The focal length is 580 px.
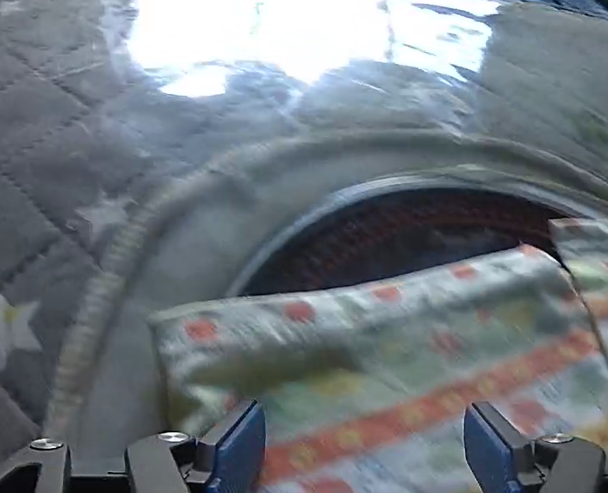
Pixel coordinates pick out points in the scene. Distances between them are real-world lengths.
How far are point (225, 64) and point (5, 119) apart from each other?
0.381 feet

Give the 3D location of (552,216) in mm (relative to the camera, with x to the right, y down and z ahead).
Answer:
(115, -15, 249)

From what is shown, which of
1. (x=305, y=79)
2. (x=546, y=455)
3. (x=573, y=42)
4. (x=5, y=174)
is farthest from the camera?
(x=573, y=42)

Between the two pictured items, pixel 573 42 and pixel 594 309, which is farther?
pixel 573 42

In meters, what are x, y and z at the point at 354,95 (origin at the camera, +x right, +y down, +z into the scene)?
(0.025, -0.077, 0.286)

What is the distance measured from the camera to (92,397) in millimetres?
164

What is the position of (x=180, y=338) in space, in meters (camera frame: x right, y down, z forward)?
(-0.038, 0.028, 0.174)

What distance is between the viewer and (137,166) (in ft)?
0.758

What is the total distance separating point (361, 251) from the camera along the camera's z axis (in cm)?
21.9

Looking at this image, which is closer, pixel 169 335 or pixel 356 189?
pixel 169 335

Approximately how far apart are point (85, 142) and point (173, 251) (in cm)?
7.4

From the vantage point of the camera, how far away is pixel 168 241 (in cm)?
20.8

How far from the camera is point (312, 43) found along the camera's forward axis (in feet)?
1.035

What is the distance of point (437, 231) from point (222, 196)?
0.088m

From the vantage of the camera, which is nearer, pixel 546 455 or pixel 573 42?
pixel 546 455

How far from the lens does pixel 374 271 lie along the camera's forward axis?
0.700 feet

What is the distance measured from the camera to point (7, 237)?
0.198m

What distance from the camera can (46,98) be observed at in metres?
0.254

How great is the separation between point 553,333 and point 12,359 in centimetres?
19.2

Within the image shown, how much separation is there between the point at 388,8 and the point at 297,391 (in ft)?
0.928

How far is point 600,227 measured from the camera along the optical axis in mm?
248

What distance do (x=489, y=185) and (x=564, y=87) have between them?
0.439ft

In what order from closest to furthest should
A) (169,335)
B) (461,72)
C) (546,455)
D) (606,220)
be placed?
(546,455)
(169,335)
(606,220)
(461,72)
